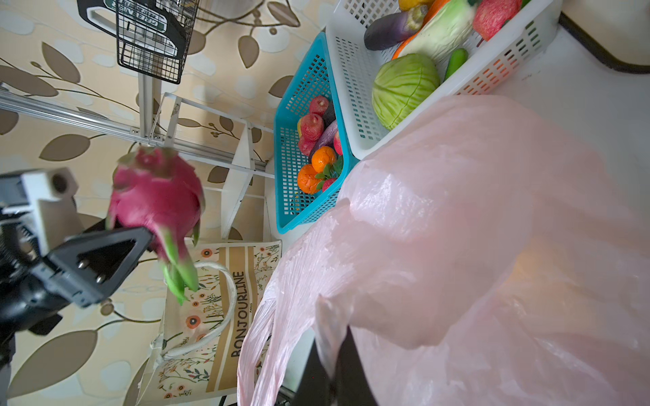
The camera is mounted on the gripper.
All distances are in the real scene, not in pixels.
<question>From the spot at (440,60), how far is the spot at (198,131)?</question>
<answer>31.5 inches</answer>
<question>The spot at (81,324) is it farther from camera than the spot at (440,60)?</question>
<answer>yes</answer>
<question>Depth reading at the spot at (108,371)?</question>
<answer>23.2 inches</answer>
<question>nearer the camera? the spot at (340,22) or the spot at (62,185)</question>
<answer>the spot at (62,185)</answer>
